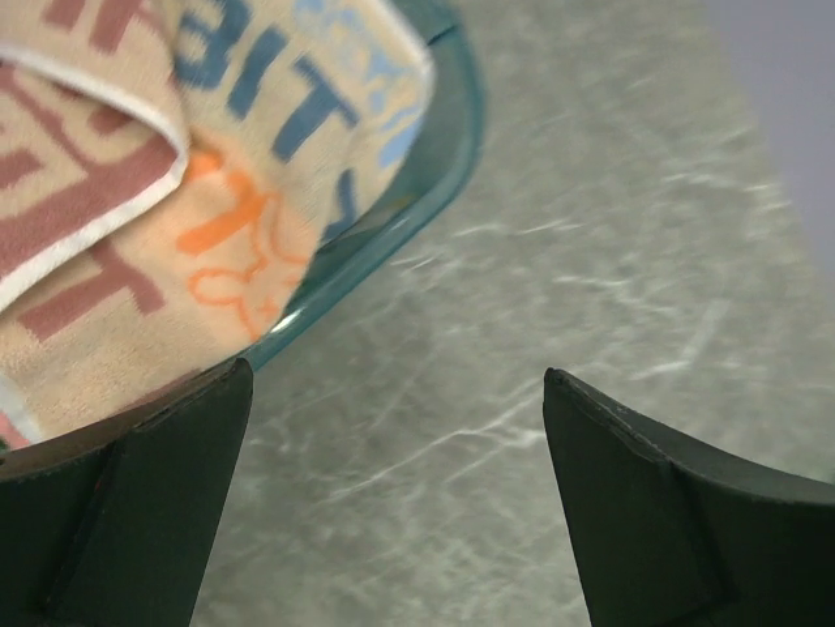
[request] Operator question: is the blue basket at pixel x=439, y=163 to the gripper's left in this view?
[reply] No
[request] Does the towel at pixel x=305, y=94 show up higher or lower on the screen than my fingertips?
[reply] In the image, the towel at pixel x=305, y=94 appears higher than the fingertips.
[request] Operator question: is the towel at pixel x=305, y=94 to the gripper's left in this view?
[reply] Yes
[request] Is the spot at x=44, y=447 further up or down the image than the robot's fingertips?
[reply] The spot at x=44, y=447 is further down in the image.
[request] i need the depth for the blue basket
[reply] It's 284 millimetres away.
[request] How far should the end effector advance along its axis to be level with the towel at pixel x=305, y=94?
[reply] Roughly 117 millimetres ahead of the tips.
